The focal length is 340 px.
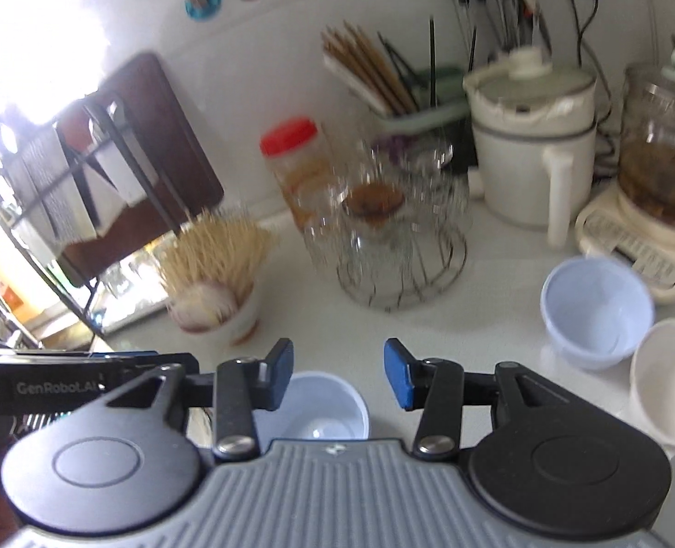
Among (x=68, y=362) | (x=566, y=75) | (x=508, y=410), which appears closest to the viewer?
(x=508, y=410)

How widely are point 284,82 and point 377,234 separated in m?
0.33

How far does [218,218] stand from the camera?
17.19 inches

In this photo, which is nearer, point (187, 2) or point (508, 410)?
point (508, 410)

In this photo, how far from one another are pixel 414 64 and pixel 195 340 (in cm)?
55.5

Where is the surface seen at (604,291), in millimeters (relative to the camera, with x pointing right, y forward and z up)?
(279, 276, -21)

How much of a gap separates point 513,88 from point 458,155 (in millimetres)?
176

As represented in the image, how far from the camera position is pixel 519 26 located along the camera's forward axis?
351mm

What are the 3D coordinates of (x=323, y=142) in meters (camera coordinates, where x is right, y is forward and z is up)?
(-0.021, 0.479, 0.195)

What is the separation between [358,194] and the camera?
321mm

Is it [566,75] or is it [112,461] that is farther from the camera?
[566,75]

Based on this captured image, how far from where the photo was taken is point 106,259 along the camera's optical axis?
1.725ft

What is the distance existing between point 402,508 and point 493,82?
0.43 meters

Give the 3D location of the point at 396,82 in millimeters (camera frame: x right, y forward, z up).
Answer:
(85, 430, 274)

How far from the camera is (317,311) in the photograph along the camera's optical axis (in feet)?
1.39

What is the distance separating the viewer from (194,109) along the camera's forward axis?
0.47m

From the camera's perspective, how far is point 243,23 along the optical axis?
401mm

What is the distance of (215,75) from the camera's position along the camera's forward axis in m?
0.45

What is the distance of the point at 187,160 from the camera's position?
47.3cm

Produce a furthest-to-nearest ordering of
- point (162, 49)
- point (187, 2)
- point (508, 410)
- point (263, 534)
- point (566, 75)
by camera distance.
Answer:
point (162, 49), point (187, 2), point (566, 75), point (508, 410), point (263, 534)

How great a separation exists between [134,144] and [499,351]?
20.73 inches

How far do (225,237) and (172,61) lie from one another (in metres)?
0.31

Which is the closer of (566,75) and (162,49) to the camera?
(566,75)
